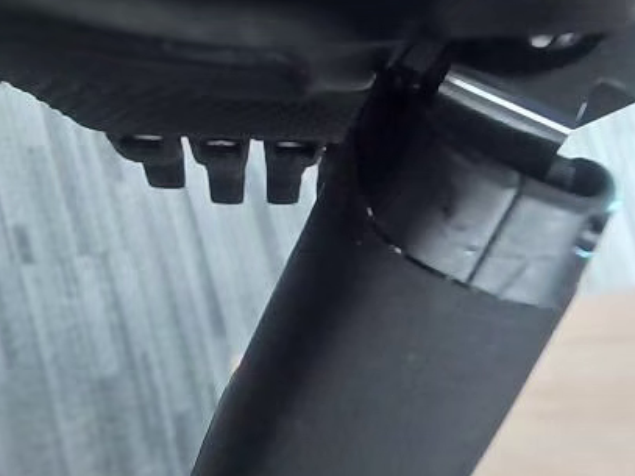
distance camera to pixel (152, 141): 11 centimeters.
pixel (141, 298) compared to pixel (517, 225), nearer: Pixel (517, 225).
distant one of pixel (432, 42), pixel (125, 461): Pixel (125, 461).
